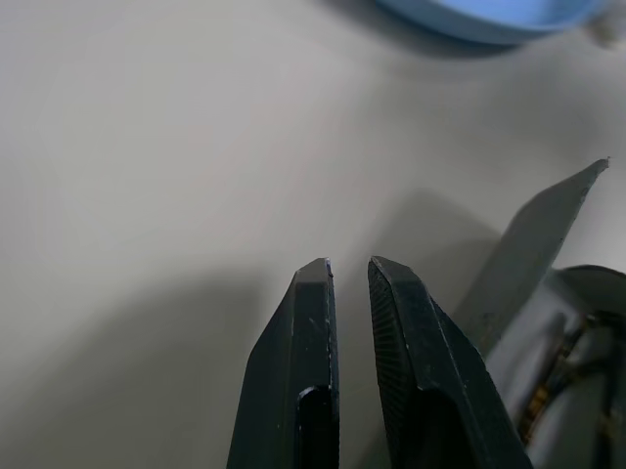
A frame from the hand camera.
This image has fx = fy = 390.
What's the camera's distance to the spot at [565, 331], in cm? about 14.8 cm
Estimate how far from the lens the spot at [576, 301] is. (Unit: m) about 0.153 m
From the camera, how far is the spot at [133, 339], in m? about 0.110 m
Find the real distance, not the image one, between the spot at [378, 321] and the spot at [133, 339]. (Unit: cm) about 7.1 cm
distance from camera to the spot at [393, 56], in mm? about 183 mm
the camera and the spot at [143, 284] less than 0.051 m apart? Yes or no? no
